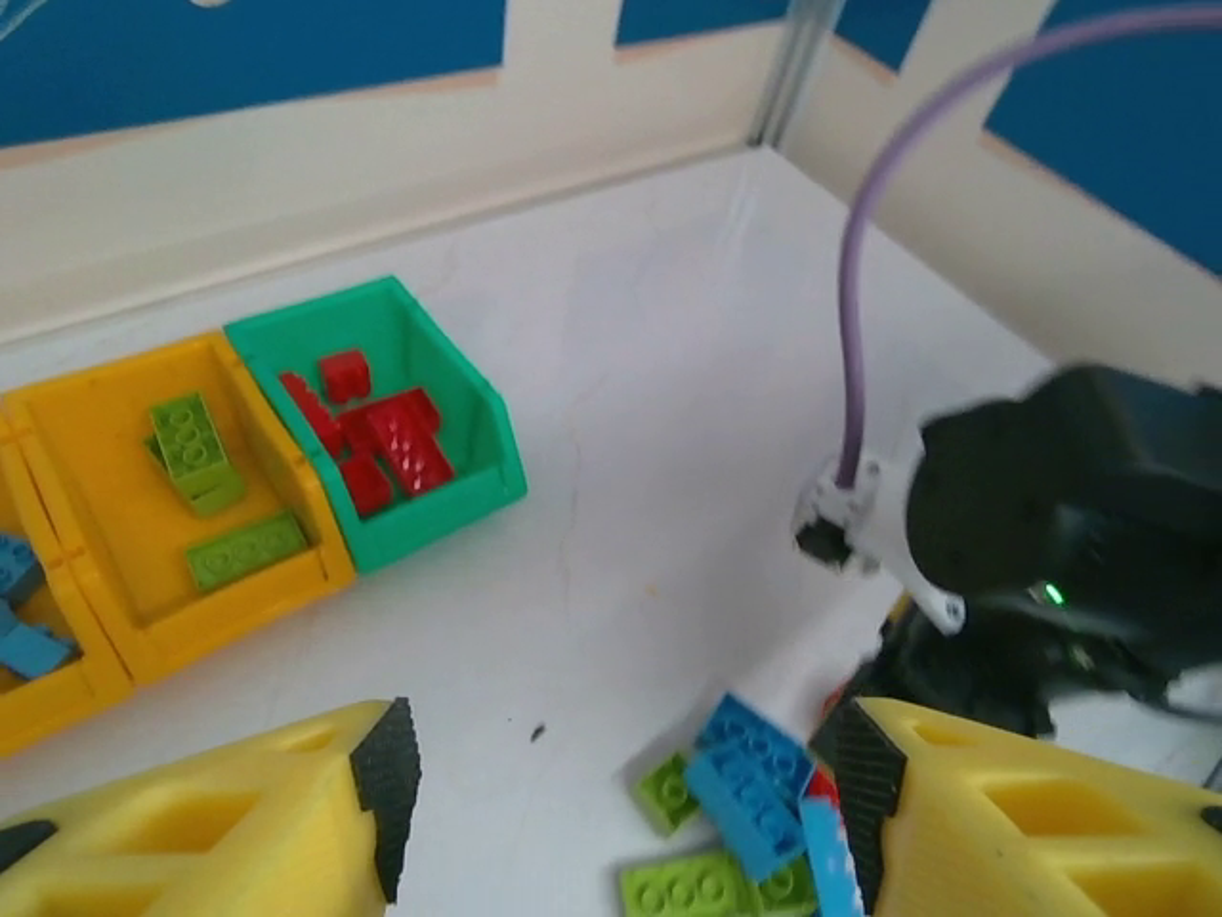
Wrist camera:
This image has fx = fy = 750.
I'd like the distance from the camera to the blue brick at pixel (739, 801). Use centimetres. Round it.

38

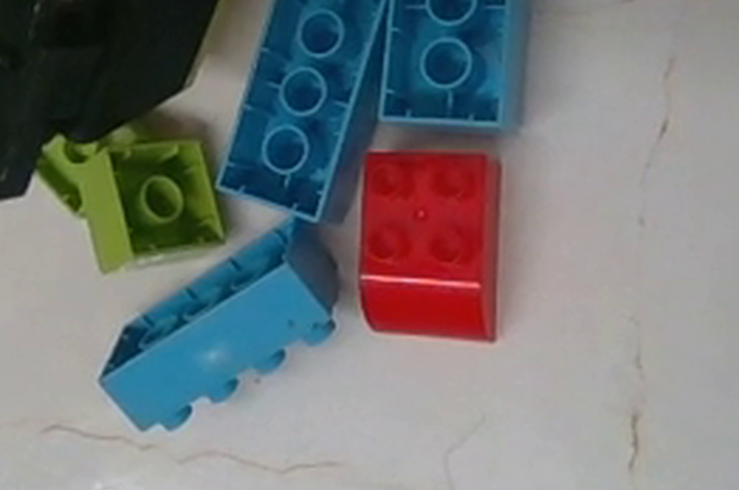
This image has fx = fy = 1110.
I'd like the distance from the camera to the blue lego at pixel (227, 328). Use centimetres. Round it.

28

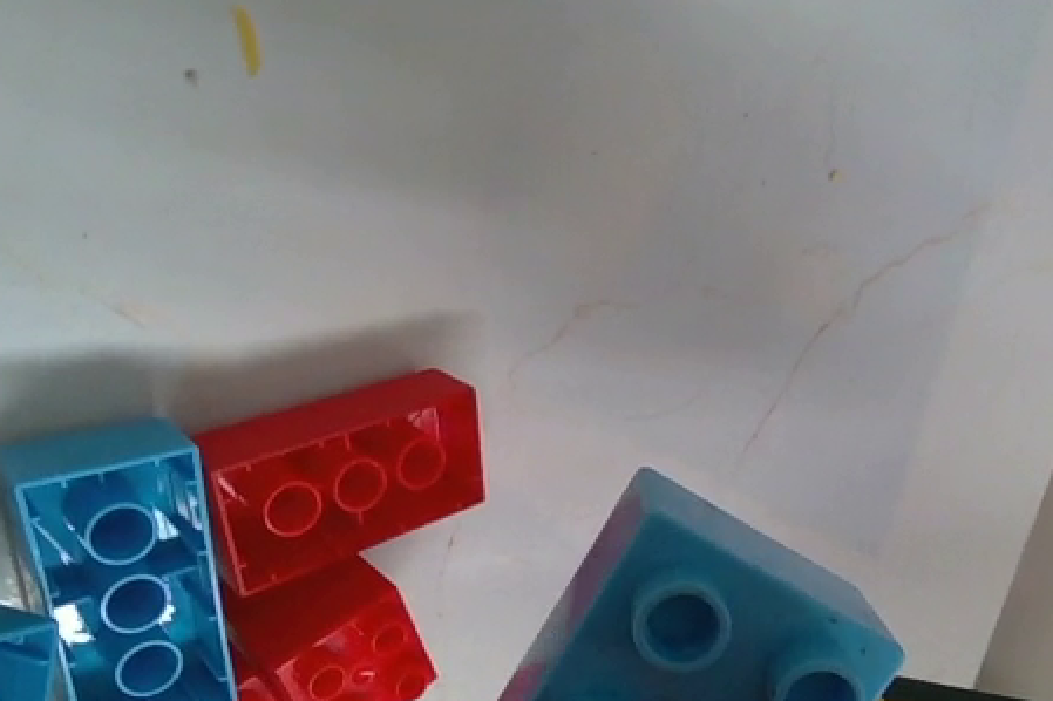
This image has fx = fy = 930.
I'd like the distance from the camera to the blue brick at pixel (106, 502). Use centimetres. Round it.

17

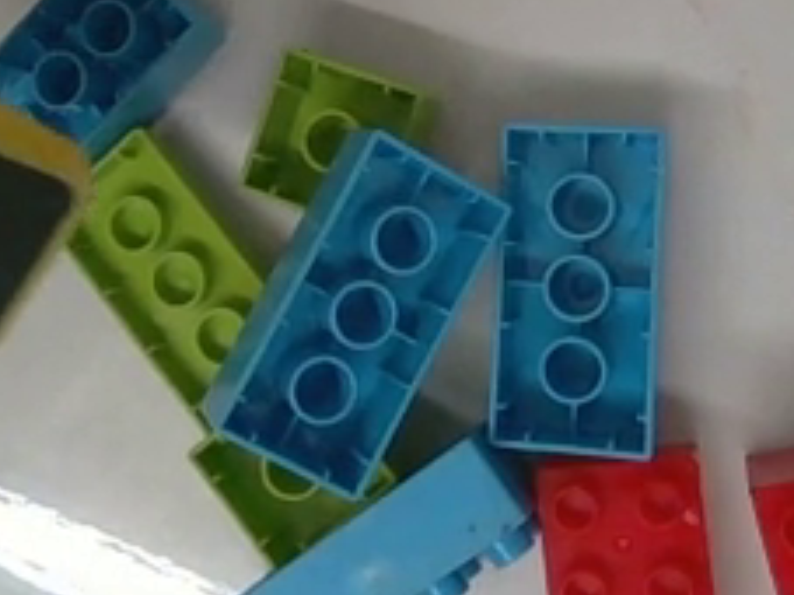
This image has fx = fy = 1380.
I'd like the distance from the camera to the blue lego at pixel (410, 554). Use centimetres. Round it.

27

